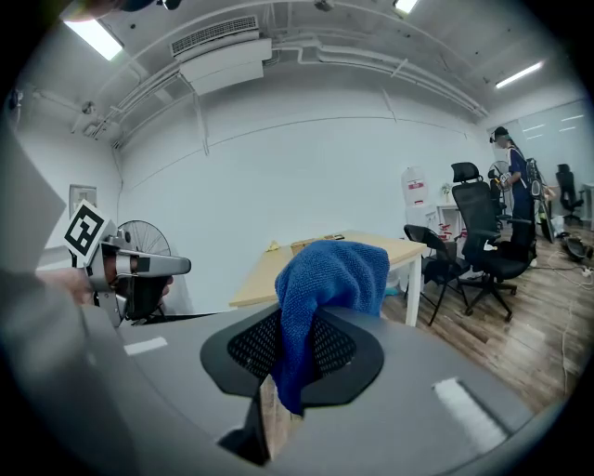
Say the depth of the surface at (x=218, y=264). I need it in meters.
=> 1.509 meters
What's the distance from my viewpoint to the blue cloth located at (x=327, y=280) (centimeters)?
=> 9.2 centimeters
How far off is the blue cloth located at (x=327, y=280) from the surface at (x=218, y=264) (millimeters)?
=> 1735 millimeters
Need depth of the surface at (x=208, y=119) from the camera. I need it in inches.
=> 53.8 inches
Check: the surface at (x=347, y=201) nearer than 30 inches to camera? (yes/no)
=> no
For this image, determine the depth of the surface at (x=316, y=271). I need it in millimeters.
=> 92 millimeters
